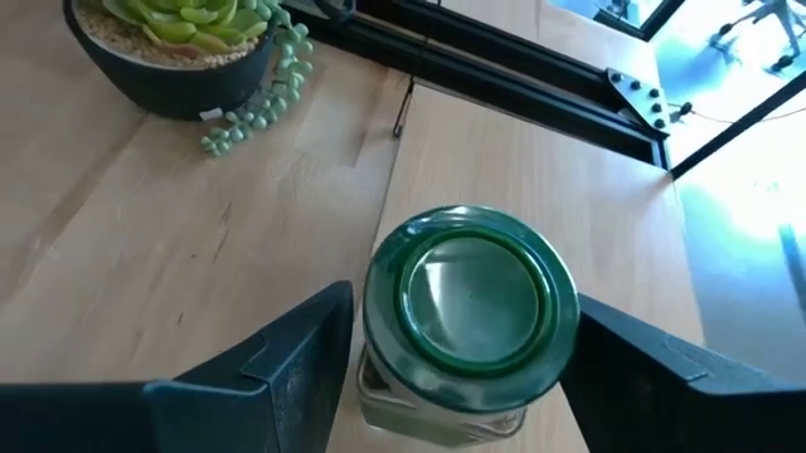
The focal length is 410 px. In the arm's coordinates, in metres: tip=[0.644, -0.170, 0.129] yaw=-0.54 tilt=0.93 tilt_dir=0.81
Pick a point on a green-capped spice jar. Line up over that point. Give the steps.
Green-capped spice jar: pixel (471, 306)
Spot straight below the gripper: (450, 296)
Gap right in the image ≈ -0.005 m (measured parallel to the ground, though from here the point appears right of the landing spot)
Gap up in the image ≈ -0.011 m
Image right, in the arm's axes = (cos(yaw), sin(yaw)) = (cos(-0.54), sin(-0.54)) = (0.858, -0.514)
Image up, in the arm's axes = (-sin(yaw), cos(yaw)) = (0.514, 0.858)
Move = gap right × image right + gap up × image up = -0.005 × (0.858, -0.514) + (-0.011) × (0.514, 0.858) = (-0.010, -0.007) m
Goal = tip + move = (0.644, -0.170) + (-0.010, -0.007) = (0.634, -0.177) m
Distance to move = √((-0.010)² + (-0.007)²) = 0.012 m
Lined up before the move (within 0.02 m)? 0.012 < 0.02, so yes
